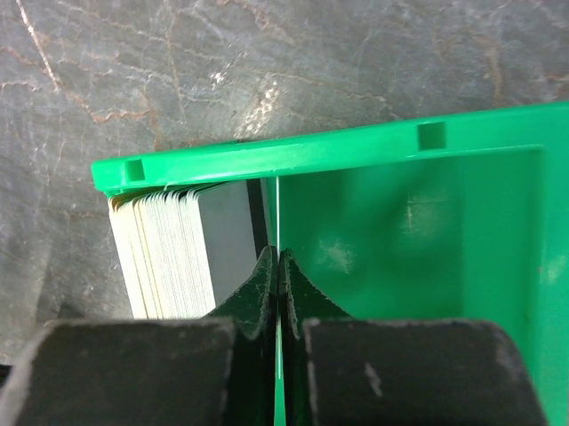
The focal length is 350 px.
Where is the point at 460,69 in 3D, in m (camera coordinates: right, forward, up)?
(0.077, 0.150, 0.063)

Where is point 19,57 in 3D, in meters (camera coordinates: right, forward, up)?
(-0.154, 0.201, 0.092)

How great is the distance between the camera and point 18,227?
0.238 metres

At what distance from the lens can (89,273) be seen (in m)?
0.233

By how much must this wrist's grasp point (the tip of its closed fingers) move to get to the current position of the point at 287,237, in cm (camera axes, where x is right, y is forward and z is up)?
(0.5, 3.2, 0.6)

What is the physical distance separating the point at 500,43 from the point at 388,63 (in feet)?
0.150

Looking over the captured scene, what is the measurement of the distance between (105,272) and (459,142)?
223mm

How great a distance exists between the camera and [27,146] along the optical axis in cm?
21.7

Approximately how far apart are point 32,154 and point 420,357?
0.846ft

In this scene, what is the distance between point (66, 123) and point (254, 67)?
0.122 meters

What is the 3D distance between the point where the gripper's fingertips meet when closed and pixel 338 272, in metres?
0.045

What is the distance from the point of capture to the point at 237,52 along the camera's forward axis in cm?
17.1

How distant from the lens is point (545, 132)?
83 mm

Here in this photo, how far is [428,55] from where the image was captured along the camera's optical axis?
15.2cm

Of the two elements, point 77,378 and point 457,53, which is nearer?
point 77,378

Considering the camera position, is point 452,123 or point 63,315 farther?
point 63,315

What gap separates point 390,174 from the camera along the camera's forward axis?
16.1cm

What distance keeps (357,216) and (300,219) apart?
2.8cm

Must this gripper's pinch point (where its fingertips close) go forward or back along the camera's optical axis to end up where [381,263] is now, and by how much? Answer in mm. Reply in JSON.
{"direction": "forward", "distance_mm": 25}

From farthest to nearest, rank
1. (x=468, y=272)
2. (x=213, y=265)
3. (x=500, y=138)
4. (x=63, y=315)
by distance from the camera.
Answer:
(x=63, y=315)
(x=468, y=272)
(x=213, y=265)
(x=500, y=138)

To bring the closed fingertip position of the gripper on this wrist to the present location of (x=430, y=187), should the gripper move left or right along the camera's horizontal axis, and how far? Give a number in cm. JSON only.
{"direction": "right", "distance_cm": 7.0}

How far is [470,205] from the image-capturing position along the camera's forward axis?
152 millimetres

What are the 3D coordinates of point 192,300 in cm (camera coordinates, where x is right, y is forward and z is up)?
(-3.7, 14.4, -3.6)

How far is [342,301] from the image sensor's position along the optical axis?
184mm

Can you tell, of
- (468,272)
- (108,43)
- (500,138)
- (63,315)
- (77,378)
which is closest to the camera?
(77,378)

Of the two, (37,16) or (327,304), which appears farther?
(37,16)
